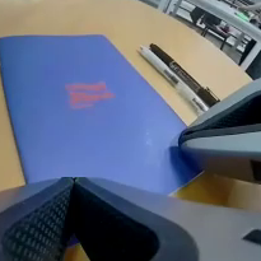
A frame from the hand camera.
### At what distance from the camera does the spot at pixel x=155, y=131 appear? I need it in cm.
about 17.7 cm

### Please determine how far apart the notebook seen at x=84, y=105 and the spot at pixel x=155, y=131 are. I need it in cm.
about 6.7 cm

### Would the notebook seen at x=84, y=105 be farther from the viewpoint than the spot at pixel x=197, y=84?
no

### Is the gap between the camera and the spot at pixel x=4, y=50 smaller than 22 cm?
yes

